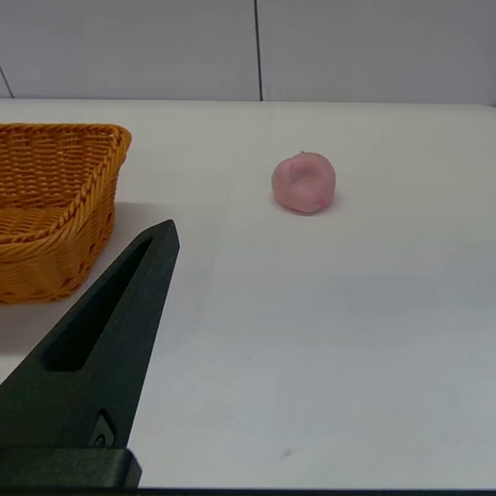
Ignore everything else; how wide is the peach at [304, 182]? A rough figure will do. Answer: My estimate is 7 centimeters.
